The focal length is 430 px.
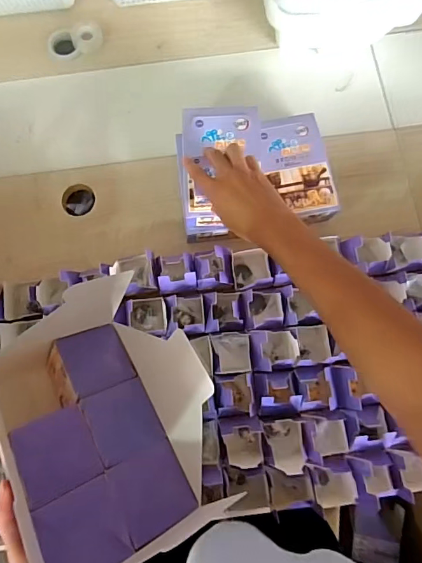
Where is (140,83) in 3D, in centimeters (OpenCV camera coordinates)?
(-13.2, -37.2, 76.5)

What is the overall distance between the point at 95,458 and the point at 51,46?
0.79 metres

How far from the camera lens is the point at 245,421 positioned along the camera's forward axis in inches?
24.91

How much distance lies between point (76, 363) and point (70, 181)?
1.586 feet

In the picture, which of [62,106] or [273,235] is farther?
[62,106]

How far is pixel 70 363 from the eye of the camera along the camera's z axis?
38.9 centimetres

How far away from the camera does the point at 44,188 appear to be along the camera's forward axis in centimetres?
76.7

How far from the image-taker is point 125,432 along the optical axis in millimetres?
377

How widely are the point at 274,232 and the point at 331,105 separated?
48.8 cm

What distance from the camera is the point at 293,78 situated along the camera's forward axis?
80.9 centimetres

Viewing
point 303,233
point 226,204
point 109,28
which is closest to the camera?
point 303,233

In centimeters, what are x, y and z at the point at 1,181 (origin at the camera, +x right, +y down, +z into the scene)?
(-38.6, -18.6, 75.6)

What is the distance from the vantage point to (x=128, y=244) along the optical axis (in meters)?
0.75

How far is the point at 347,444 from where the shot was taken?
2.143 feet

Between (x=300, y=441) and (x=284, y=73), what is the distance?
65.0 cm

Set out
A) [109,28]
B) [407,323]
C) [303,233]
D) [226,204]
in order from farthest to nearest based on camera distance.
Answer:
[109,28], [226,204], [303,233], [407,323]

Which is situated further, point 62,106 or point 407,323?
point 62,106

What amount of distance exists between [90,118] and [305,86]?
0.42 m

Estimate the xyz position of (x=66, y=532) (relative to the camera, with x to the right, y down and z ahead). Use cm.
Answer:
(-10.4, 17.7, 32.1)

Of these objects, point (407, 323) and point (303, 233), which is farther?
point (303, 233)

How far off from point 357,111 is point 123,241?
50.7 cm

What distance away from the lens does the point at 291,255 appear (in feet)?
1.40

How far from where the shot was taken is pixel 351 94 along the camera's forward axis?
81.0 centimetres
